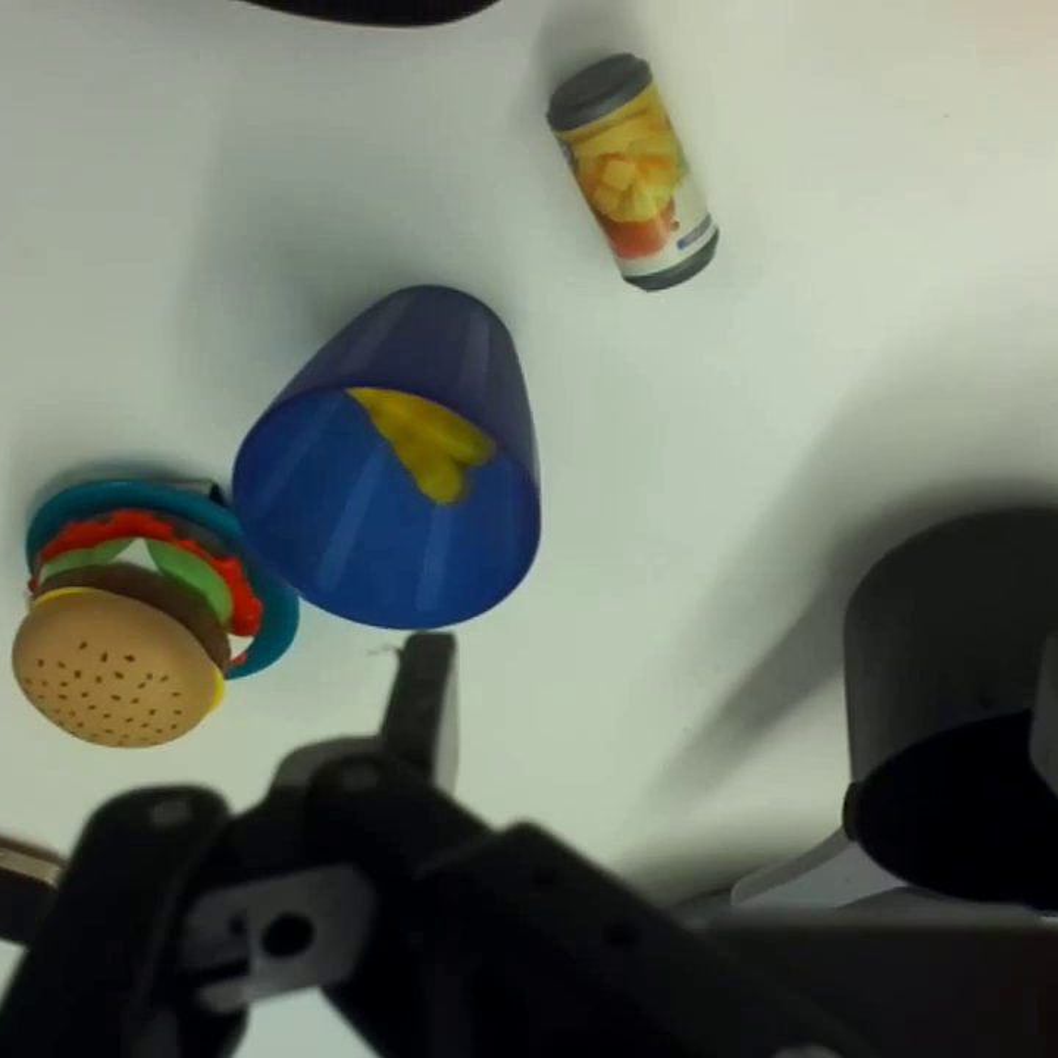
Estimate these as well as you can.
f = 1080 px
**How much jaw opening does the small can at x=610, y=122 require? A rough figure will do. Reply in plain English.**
The small can at x=610, y=122 has a width of 3 cm.

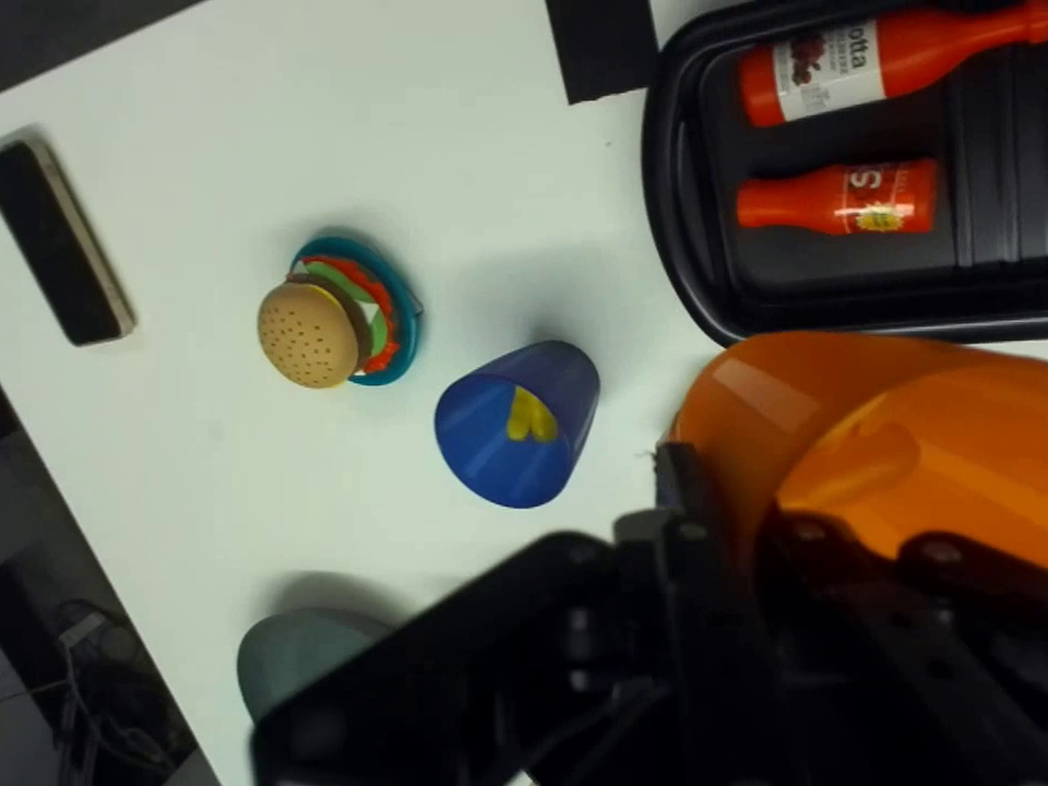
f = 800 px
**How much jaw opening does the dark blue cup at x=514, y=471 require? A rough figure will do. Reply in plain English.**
The dark blue cup at x=514, y=471 has a width of 7 cm.

